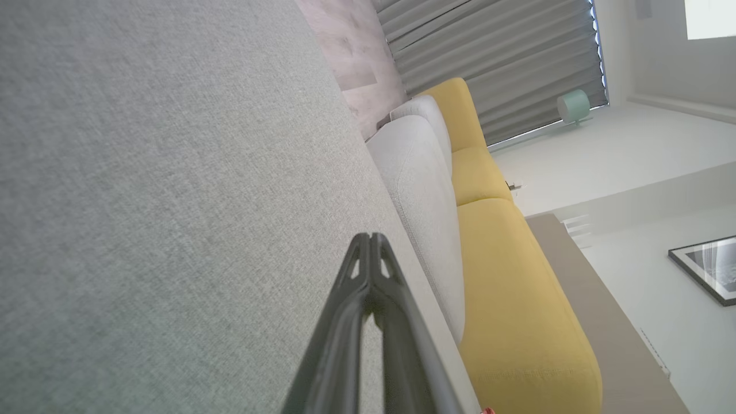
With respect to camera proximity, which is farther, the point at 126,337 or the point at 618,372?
the point at 618,372

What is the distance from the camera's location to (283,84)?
23.8 cm

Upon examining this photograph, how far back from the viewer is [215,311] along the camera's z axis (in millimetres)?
130

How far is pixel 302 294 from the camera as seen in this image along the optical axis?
0.594 ft

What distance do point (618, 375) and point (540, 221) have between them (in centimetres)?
107.8

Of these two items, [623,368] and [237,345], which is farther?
[623,368]

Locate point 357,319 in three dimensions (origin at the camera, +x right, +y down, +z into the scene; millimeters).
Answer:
(-3, 26, 72)

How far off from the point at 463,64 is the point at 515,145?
3.582ft

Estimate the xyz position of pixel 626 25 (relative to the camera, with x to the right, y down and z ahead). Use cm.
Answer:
(257.4, -193.0, 260.3)

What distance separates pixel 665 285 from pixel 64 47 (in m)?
2.067

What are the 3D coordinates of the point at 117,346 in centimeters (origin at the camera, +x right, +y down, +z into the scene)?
(-8.9, 4.5, 9.5)

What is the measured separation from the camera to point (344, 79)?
150.7 cm

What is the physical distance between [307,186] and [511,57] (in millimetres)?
3662

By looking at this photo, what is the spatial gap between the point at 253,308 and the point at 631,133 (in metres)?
3.160

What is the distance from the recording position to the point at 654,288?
134.6 cm

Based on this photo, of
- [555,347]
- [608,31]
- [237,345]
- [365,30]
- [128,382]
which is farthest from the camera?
[608,31]

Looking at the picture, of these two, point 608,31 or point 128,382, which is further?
point 608,31

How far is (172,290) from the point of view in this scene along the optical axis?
116 mm

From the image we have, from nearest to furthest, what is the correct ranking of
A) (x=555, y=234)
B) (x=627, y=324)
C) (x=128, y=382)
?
(x=128, y=382), (x=627, y=324), (x=555, y=234)

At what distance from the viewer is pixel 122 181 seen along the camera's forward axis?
0.110 m

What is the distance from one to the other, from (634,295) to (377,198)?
67.75 inches

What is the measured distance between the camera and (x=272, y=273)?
0.165m

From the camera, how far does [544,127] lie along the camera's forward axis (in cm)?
321.3
